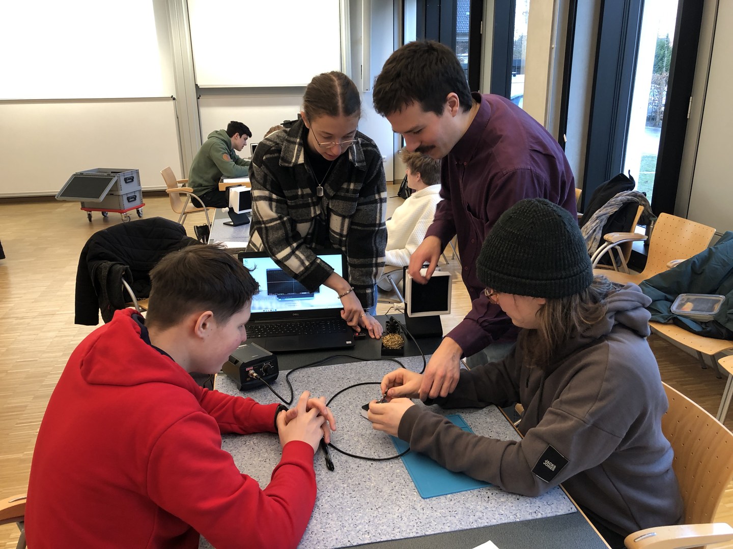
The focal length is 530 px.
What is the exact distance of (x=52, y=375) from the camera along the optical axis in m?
2.95

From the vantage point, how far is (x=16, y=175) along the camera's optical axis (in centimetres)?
769

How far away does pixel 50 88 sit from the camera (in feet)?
24.6

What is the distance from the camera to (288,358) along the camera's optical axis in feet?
4.99

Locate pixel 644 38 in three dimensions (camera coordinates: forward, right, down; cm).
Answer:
(358, 188, -159)

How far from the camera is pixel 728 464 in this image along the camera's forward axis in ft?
3.43

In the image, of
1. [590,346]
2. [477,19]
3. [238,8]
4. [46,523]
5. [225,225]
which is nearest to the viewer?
[46,523]

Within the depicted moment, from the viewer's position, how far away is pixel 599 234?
3.28 meters

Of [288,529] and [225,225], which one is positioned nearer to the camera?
[288,529]

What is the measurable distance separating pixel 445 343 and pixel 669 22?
3.03 m

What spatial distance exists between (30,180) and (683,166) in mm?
8247

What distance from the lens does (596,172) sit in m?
4.06

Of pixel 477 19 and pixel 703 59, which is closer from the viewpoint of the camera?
pixel 703 59

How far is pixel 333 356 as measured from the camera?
5.00 feet

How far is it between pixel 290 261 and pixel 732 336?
79.1 inches

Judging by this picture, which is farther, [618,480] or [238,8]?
[238,8]

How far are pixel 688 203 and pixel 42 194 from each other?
8.25m

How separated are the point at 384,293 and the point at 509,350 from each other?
230cm

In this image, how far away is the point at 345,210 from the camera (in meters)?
1.74

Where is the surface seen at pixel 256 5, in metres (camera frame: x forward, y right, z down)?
(7.71, -1.59, -3.91)

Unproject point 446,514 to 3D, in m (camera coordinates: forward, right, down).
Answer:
(0.91, 0.14, 0.41)

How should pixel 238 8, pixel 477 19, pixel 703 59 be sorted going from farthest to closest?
pixel 238 8, pixel 477 19, pixel 703 59

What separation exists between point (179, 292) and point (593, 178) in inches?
150
